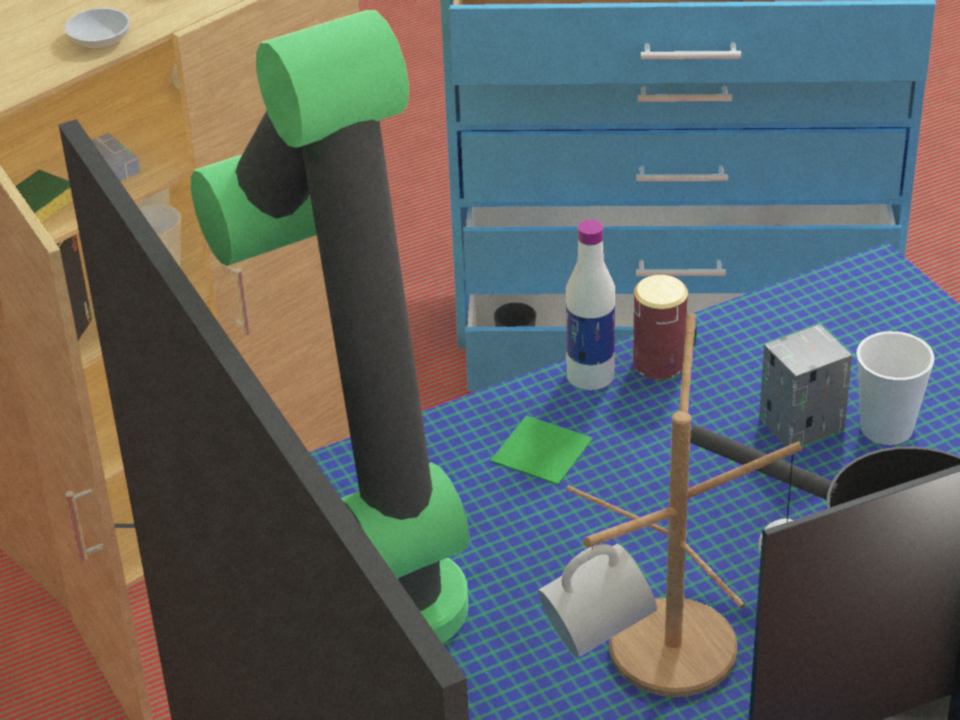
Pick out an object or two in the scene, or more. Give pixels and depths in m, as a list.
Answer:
- can (659, 327): 2.601 m
- cup (892, 384): 2.476 m

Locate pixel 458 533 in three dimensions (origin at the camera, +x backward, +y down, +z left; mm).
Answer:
(-2257, 186, 23)

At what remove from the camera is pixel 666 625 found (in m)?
2.273

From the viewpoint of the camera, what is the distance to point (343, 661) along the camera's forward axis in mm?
1801

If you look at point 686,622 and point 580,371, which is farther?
point 580,371

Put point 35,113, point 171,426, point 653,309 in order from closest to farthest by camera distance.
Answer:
point 171,426 < point 653,309 < point 35,113

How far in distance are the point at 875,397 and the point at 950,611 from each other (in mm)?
518

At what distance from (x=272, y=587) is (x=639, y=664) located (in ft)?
1.627

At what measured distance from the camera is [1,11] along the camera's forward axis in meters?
3.017

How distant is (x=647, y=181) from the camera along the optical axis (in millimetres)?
3617

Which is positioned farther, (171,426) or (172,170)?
(172,170)

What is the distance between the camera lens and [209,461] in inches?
79.84

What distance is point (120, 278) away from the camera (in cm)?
212.9

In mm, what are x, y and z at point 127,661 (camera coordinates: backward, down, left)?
(-3053, 437, 511)

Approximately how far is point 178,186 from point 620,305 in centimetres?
85.1

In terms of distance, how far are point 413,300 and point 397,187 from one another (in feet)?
1.245

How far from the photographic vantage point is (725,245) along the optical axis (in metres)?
3.628

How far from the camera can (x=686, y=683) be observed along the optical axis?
2249mm
